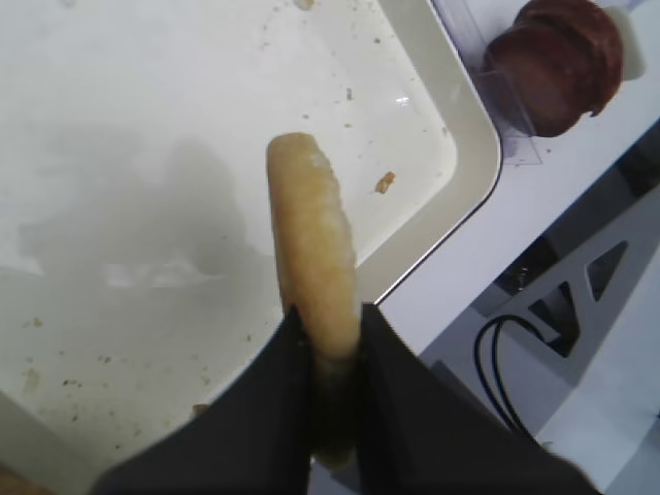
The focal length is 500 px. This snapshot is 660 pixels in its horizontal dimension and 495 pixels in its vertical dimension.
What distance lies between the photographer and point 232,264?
236mm

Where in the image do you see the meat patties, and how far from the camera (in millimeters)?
(561, 62), 224 millimeters

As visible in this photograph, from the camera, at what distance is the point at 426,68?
25.4 cm

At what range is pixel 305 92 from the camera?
23.7 centimetres

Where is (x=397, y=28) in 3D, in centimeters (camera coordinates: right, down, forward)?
(3.2, -9.5, 24.8)

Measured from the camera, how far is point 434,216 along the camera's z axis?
0.27 m

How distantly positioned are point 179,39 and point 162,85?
0.02 m

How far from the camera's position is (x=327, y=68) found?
240 millimetres

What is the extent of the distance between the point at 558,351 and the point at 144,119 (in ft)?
1.35

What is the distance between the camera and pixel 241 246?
23.6 cm

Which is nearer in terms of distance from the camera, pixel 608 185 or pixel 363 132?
pixel 363 132

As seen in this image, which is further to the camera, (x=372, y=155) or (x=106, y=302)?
(x=372, y=155)

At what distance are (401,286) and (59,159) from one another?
176 mm

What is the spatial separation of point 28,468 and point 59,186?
0.359 ft

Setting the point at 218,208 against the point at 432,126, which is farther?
the point at 432,126

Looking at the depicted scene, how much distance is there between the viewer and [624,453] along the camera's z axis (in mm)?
495

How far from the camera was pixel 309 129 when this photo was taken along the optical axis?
0.789 ft

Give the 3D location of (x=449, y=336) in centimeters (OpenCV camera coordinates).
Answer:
(12.8, 12.3, 55.0)
